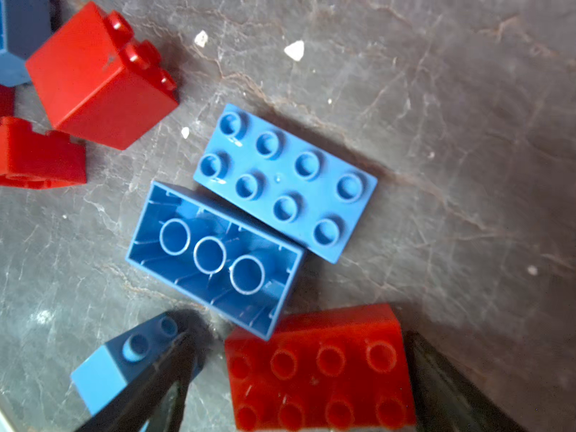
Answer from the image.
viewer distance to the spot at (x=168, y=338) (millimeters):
109
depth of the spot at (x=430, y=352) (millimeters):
82
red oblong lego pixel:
(x=320, y=370)
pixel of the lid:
lid not visible
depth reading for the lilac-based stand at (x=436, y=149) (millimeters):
lilac-based stand not visible
